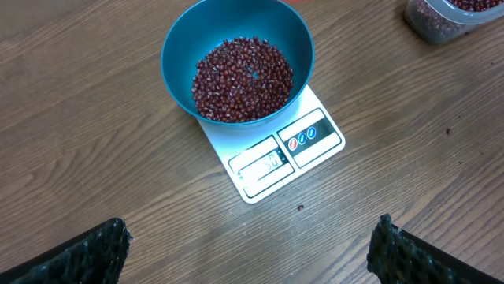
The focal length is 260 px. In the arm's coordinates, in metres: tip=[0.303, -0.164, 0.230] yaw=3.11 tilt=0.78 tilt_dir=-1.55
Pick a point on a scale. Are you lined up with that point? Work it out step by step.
Scale: pixel (268, 153)
Spot straight below the gripper: (261, 229)
Error right in the image ≈ 0.010 m
Error up in the image ≈ 0.092 m
Image right, in the arm's axes = (cos(yaw), sin(yaw)) = (cos(3.11), sin(3.11)) = (-1.000, 0.032)
Image up, in the arm's axes = (-sin(yaw), cos(yaw)) = (-0.032, -1.000)
Move = error right × image right + error up × image up = 0.010 × (-1.000, 0.032) + 0.092 × (-0.032, -1.000) = (-0.013, -0.092) m
Target = tip + move = (0.303, -0.164) + (-0.013, -0.092) = (0.290, -0.256) m
Length of the move = √((-0.013)² + (-0.092)²) = 0.093 m
Lined up (within 0.02 m)? 0.093 ≥ 0.02, so no
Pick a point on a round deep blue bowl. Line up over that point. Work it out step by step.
Round deep blue bowl: pixel (216, 20)
Spot straight below the gripper: (261, 229)
Error right in the image ≈ -0.056 m
Error up in the image ≈ 0.248 m
Image right, in the arm's axes = (cos(yaw), sin(yaw)) = (cos(3.11), sin(3.11)) = (-1.000, 0.032)
Image up, in the arm's axes = (-sin(yaw), cos(yaw)) = (-0.032, -1.000)
Move = error right × image right + error up × image up = -0.056 × (-1.000, 0.032) + 0.248 × (-0.032, -1.000) = (0.048, -0.250) m
Target = tip + move = (0.303, -0.164) + (0.048, -0.250) = (0.351, -0.414) m
Length of the move = √(0.048² + (-0.250)²) = 0.255 m
Lined up before moving (within 0.02 m)? 0.255 ≥ 0.02, so no
